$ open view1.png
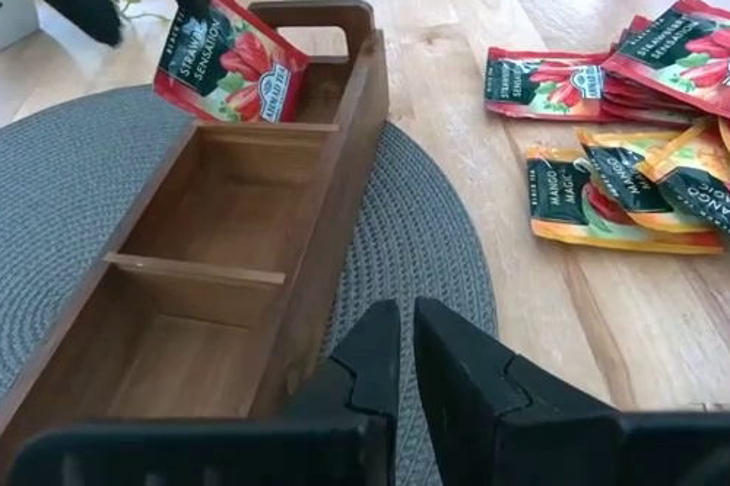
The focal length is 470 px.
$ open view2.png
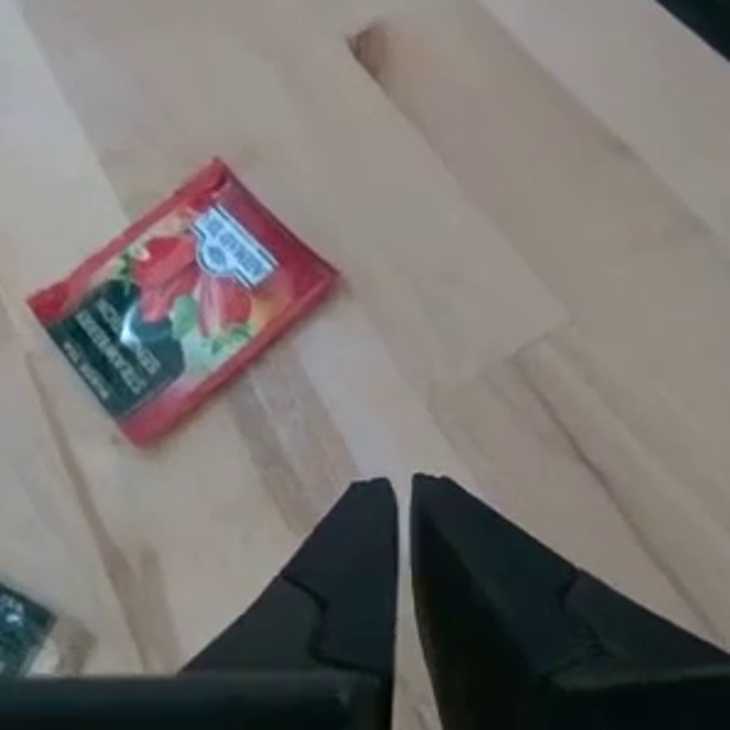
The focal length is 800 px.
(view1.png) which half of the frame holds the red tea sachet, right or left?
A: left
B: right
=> A: left
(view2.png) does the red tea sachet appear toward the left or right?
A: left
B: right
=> A: left
